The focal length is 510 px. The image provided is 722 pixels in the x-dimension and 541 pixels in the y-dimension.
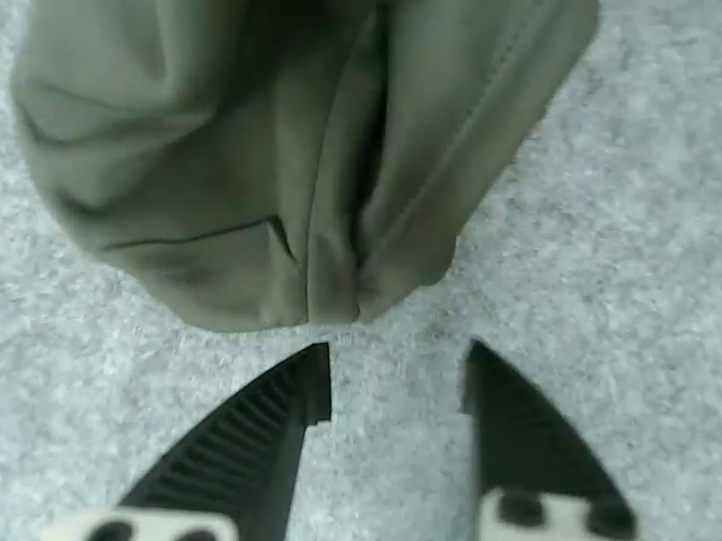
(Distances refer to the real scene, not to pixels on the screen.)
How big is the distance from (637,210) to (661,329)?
4.0cm

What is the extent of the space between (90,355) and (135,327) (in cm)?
2.1

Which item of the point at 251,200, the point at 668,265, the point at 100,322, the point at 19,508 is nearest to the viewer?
the point at 251,200

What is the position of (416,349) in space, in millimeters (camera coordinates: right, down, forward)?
(20, 27, 172)

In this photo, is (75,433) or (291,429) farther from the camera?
(75,433)

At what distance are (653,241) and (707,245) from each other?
0.052 ft

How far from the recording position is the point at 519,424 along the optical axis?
0.326 ft

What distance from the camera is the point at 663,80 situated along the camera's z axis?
146 mm

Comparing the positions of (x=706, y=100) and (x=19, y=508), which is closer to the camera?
(x=706, y=100)

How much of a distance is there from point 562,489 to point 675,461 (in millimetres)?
118

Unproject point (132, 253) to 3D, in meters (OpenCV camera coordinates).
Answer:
(-0.061, -0.005, 0.137)

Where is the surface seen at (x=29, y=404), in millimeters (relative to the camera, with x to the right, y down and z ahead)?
(-123, 49, 190)

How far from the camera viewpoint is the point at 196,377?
0.182 m

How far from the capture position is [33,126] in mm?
121

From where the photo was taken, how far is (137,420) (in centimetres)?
18.8

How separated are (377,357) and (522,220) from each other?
0.066 metres

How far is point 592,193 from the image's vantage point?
0.155m

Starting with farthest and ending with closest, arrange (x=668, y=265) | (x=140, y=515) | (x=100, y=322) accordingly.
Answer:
(x=100, y=322) → (x=668, y=265) → (x=140, y=515)

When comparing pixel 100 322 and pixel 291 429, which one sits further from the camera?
pixel 100 322

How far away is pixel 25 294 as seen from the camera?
0.179 meters

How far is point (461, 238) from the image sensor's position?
162mm

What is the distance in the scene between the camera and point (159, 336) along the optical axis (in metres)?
0.179
